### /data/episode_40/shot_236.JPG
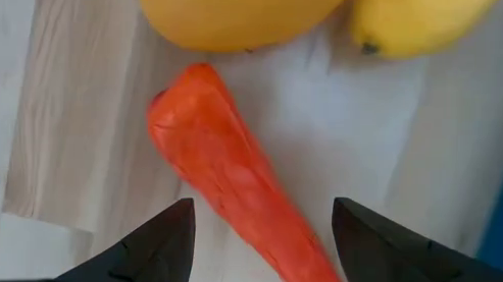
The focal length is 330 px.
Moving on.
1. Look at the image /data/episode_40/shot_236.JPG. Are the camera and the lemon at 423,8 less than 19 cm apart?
Yes
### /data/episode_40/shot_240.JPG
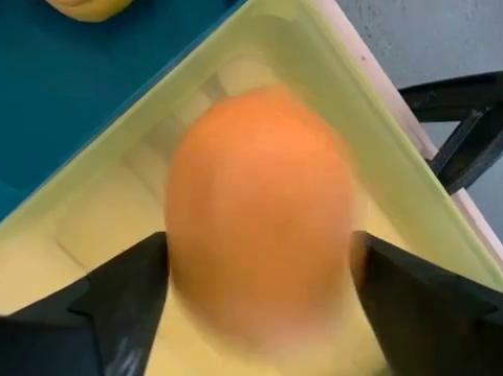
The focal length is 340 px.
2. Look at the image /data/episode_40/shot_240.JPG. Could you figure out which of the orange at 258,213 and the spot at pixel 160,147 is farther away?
spot at pixel 160,147
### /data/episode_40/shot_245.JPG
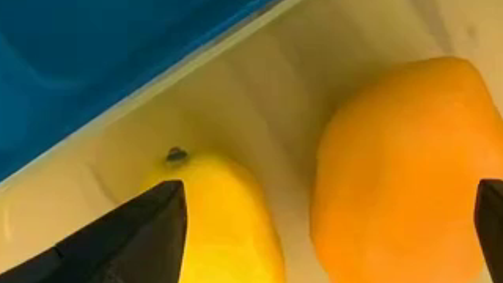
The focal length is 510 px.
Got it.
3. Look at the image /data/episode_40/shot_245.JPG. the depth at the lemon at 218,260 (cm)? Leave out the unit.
14.8
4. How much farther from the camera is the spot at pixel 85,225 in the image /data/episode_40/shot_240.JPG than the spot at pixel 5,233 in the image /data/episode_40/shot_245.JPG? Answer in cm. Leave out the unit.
5.4
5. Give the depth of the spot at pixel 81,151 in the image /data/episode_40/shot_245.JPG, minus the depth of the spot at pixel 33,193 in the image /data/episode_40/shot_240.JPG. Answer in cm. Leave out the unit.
5.7
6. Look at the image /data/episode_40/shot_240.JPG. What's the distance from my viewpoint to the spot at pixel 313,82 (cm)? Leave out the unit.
18.6
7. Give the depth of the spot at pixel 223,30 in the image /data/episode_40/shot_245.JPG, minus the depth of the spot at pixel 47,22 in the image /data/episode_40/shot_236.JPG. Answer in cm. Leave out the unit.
-3.0
